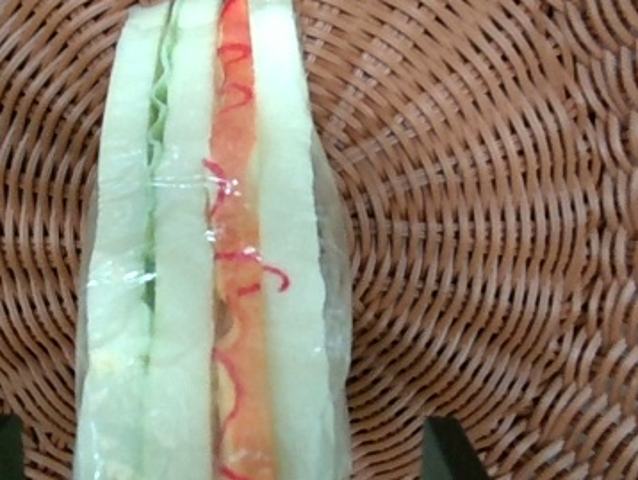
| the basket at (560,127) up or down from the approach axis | up |
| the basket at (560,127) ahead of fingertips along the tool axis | 56 millimetres |
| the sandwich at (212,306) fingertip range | 42 millimetres |
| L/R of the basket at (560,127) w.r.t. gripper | right |
